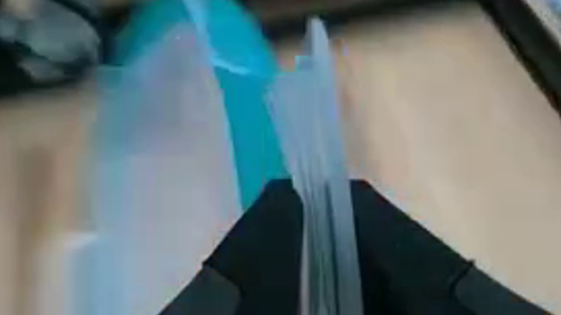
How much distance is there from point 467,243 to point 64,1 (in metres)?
0.325

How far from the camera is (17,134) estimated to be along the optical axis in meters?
0.457

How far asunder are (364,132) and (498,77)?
103 millimetres

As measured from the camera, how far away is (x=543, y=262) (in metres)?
0.357

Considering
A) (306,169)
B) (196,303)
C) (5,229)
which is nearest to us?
(196,303)

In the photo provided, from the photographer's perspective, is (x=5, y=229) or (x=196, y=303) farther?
(x=5, y=229)

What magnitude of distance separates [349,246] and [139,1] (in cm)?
48.8

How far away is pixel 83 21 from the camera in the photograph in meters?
0.488

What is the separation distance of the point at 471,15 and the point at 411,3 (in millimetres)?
45

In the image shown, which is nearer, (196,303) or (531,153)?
(196,303)

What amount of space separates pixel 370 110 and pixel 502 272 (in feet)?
0.452

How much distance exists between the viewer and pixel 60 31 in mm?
481

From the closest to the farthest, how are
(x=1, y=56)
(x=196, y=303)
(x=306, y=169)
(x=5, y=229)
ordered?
(x=196, y=303) < (x=306, y=169) < (x=5, y=229) < (x=1, y=56)

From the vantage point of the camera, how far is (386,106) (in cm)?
44.2

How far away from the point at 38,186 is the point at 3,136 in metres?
0.060

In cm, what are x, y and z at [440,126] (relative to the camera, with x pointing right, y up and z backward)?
(10.1, 2.0, -42.7)

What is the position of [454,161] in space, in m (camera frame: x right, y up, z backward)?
(0.104, -0.002, -0.407)

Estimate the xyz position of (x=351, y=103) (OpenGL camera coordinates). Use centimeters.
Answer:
(4.7, 3.7, -44.7)

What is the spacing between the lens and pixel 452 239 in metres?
0.371

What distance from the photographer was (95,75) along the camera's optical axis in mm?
473

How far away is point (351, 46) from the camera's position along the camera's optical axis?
1.589 feet

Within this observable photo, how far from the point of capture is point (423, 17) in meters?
0.500

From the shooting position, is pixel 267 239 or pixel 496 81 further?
pixel 496 81
